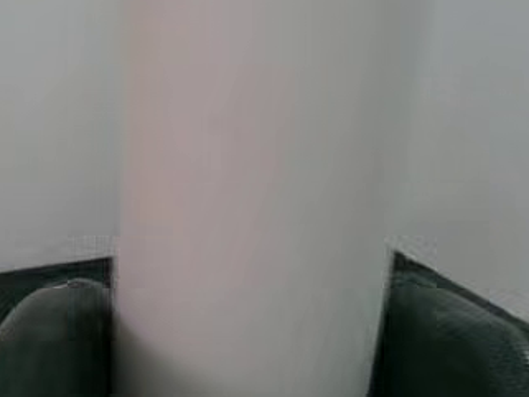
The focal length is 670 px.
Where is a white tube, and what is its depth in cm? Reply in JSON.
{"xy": [269, 35], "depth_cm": 6.7}
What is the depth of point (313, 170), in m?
0.070
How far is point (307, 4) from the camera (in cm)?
6.6
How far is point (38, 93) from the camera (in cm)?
51.3
